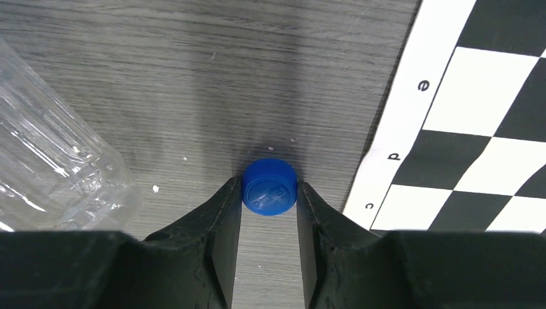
Question: If you reflected this image in a mirror held along its bottom edge, would the reflection show the small round blue plastic cap at 270,178 to the right or left of the bottle at 71,190?
Answer: right

Question: Between the small round blue plastic cap at 270,178 and the bottle at 71,190, which has the smaller pixel column number, counting from the image's left edge: the small round blue plastic cap at 270,178 or the bottle at 71,190?
Answer: the bottle

